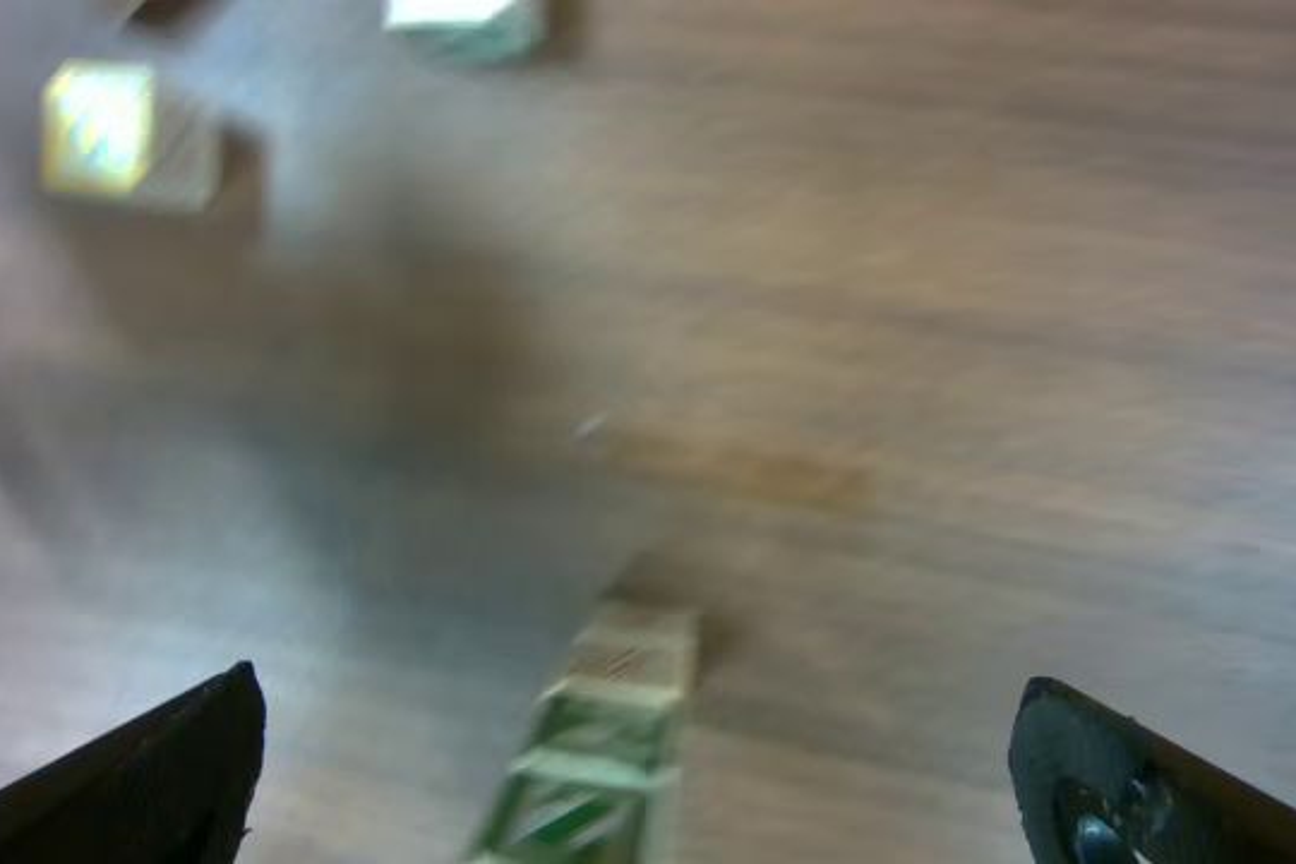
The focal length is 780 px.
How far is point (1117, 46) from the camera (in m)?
0.206
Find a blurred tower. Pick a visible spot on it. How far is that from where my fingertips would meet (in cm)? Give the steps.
Where the fingertips would meet: pixel (636, 716), depth: about 9.5 cm
Blurred tower: pixel (601, 745), depth: about 16.3 cm
Forward = object depth - fingertip depth = 16.3 - 9.5 = 6.8 cm
Right of the fingertips: about -0.8 cm
Down from the fingertips: about 3.1 cm
Straight-line distance = sqrt(forward^2 + right^2 + down^2) = sqrt(6.8^2 + (-0.8)^2 + 3.1^2) = 7.5 cm
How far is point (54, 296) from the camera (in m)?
0.257
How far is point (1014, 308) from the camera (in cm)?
21.7
